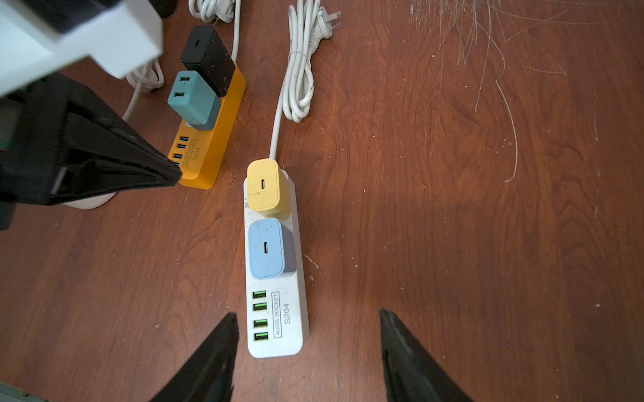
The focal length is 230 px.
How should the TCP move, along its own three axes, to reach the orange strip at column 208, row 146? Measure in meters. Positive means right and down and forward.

(-0.125, -0.021, 0.197)

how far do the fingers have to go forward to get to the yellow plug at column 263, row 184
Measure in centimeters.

11.2

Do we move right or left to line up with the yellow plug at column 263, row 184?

left

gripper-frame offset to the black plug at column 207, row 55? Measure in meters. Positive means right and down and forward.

(-0.120, -0.108, 0.224)

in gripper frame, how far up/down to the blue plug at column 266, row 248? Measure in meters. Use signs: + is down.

0.021

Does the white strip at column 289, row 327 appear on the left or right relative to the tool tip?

left

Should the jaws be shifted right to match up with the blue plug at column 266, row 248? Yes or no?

No

